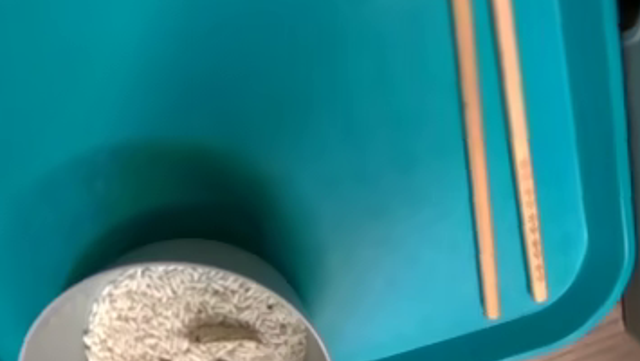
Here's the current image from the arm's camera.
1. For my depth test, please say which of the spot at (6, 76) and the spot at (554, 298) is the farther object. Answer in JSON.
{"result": "spot at (554, 298)"}
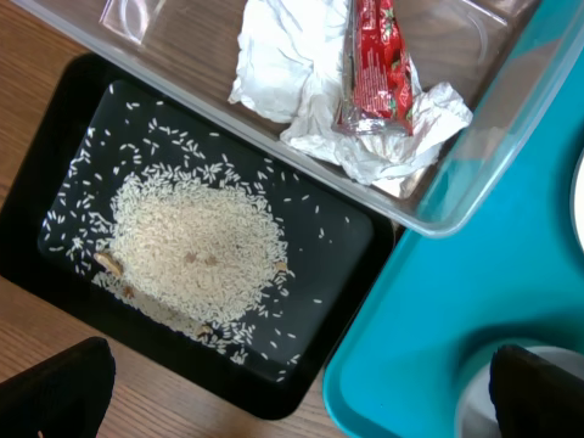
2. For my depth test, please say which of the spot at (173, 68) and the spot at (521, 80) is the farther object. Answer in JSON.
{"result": "spot at (173, 68)"}
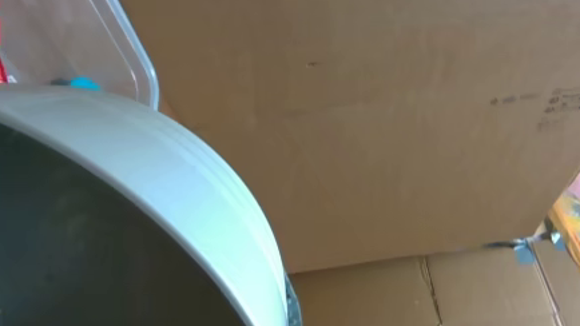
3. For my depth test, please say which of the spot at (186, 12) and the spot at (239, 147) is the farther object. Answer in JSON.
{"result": "spot at (239, 147)"}
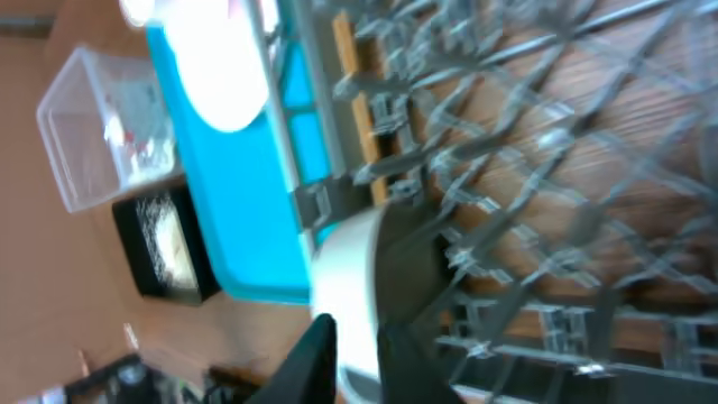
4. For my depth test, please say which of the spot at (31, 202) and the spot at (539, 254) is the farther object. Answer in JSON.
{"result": "spot at (31, 202)"}
